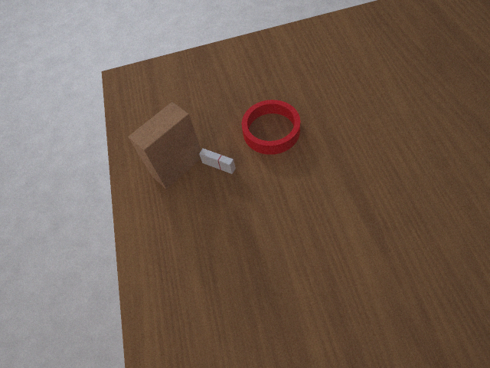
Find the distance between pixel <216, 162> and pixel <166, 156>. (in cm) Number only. 7.9
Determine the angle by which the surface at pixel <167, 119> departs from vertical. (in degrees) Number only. 90
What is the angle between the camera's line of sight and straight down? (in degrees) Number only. 31
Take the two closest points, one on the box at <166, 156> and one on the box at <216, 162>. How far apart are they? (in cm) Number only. 0.4
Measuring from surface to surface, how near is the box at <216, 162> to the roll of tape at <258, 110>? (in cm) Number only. 4.4
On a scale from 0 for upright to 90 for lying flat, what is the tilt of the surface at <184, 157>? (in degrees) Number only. 0
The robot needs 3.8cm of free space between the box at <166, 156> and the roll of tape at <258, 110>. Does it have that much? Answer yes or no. Yes.
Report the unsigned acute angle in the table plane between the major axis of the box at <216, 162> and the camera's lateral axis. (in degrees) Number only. 26
